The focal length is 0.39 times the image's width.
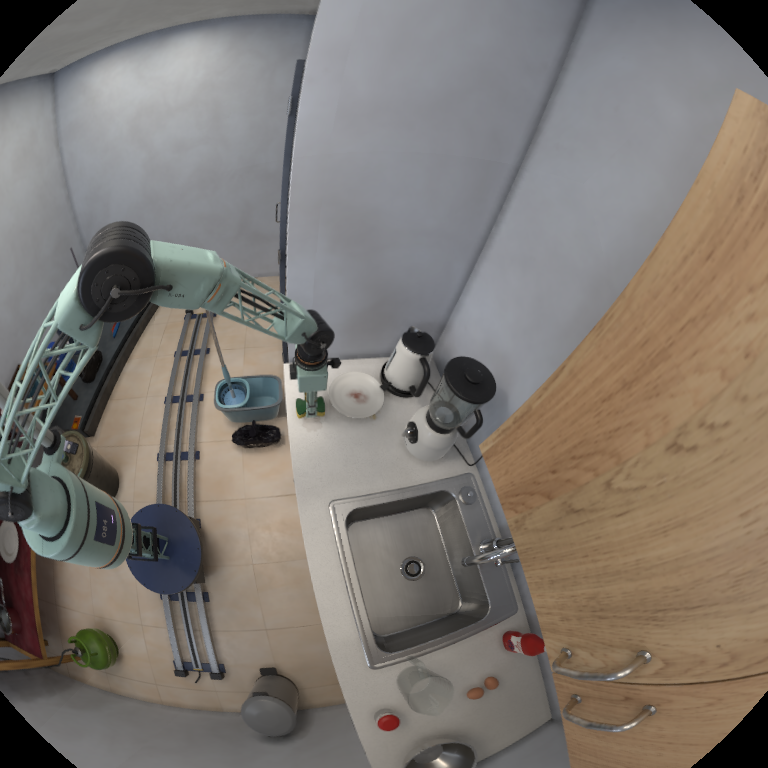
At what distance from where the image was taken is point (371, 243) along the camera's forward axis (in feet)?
2.504

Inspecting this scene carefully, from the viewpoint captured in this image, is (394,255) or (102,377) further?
(102,377)

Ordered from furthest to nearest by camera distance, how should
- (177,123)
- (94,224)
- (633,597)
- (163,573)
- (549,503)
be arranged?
(94,224) → (177,123) → (163,573) → (549,503) → (633,597)

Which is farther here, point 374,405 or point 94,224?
point 94,224

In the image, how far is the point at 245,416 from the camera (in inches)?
69.03

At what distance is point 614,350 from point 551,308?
490 mm

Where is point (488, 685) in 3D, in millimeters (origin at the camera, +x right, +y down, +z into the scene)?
(309, 892, 508)

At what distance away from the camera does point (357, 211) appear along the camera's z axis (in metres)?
0.671

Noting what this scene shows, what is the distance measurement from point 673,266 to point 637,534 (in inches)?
9.41

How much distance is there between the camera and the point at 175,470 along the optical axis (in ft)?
4.883

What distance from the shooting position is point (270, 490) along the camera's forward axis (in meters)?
1.622

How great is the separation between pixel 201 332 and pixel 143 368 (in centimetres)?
60.1

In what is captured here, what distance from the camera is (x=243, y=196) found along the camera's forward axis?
2002 millimetres

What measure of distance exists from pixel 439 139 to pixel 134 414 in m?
2.385

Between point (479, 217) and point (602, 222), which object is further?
point (479, 217)

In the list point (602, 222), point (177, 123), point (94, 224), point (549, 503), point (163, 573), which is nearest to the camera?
point (549, 503)

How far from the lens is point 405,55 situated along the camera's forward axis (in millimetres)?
343

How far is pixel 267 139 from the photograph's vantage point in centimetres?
165.2

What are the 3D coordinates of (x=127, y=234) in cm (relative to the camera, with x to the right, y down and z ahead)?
(-34.6, -20.1, 25.5)

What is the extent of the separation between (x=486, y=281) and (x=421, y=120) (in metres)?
0.528

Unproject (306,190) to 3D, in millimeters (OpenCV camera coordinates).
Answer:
(-185, -463, 588)

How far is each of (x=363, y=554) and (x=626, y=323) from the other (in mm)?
984

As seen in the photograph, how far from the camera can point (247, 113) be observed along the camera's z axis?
4.622 ft
